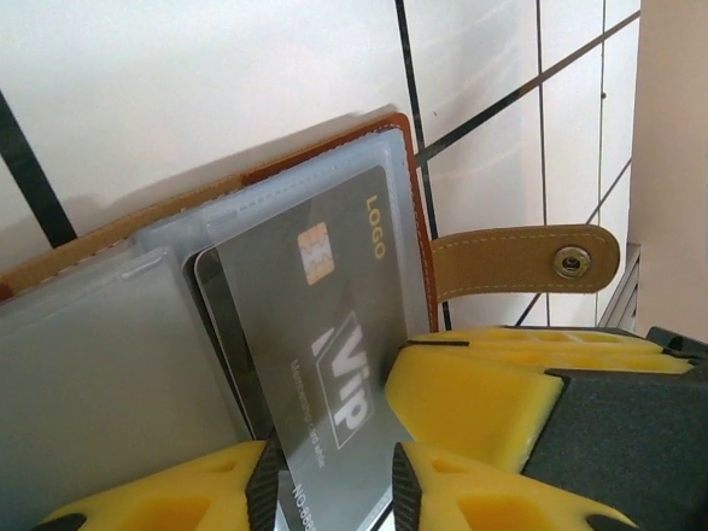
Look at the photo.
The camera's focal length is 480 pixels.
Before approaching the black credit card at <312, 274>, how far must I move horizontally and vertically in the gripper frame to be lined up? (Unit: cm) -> Shift 0.5 centimetres to the left and 3.1 centimetres up.
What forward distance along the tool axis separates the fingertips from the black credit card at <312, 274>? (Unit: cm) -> 2.0 centimetres more.
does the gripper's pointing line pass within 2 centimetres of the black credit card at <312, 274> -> no
